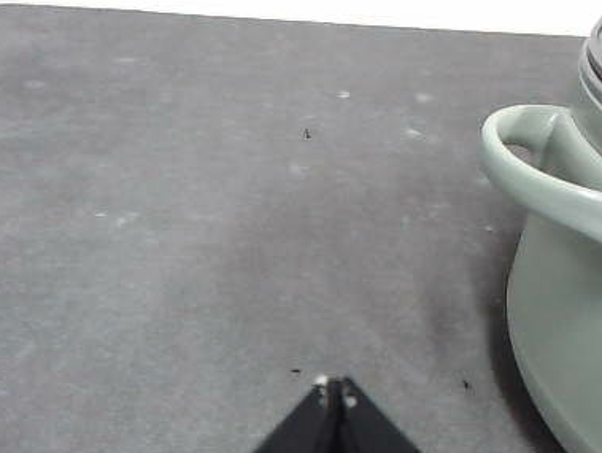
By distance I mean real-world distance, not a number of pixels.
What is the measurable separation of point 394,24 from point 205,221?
0.42 meters

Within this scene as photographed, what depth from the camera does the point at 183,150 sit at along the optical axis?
47.8 centimetres

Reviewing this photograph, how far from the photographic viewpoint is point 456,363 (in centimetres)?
30.9

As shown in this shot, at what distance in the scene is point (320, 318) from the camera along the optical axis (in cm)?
33.3

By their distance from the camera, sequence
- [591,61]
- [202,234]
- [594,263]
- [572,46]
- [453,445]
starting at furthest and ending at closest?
1. [572,46]
2. [202,234]
3. [453,445]
4. [591,61]
5. [594,263]

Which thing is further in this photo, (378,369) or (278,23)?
(278,23)

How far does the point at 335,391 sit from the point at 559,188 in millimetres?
101

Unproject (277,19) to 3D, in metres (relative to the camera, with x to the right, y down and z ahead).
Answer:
(-0.024, -0.209, 0.743)

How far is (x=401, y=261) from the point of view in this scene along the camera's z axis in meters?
0.38

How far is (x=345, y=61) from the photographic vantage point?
64.3 cm

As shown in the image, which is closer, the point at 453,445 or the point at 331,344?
the point at 453,445

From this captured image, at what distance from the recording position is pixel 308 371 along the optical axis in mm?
303

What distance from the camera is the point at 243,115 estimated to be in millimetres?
531

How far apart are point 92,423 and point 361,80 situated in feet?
1.33

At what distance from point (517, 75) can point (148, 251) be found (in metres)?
0.40

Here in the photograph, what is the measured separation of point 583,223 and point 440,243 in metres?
0.20

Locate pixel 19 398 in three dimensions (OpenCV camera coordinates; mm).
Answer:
(-109, 67, 285)

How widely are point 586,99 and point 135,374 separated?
20.1 centimetres

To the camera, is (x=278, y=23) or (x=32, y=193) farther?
(x=278, y=23)

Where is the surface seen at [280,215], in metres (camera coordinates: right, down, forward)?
(-0.012, -0.006, 0.411)

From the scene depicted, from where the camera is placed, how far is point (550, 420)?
0.25 m

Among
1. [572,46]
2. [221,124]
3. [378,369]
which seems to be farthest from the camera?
[572,46]

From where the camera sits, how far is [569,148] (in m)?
0.23
